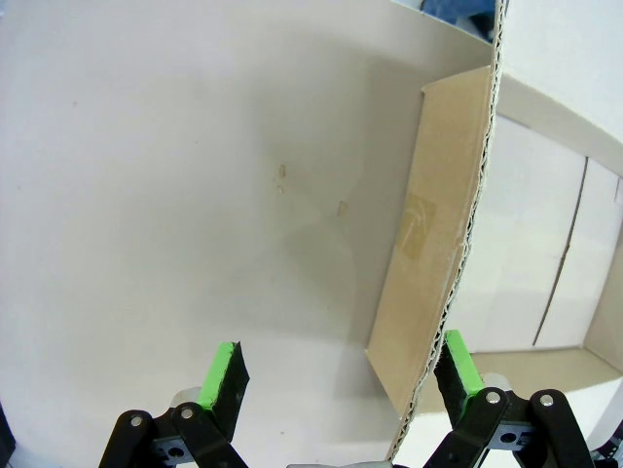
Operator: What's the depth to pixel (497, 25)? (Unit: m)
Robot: That's 0.167 meters.
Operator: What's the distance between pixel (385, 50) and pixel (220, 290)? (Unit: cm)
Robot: They're about 24.8 centimeters apart.
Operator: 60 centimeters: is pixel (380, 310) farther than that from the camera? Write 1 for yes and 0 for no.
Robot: 0
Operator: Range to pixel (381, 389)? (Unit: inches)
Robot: Around 13.7 inches.
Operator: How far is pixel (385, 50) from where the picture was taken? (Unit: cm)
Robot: I'd estimate 26.3 centimeters.
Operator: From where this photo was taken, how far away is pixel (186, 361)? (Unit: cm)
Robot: Looks like 30.6 centimeters.
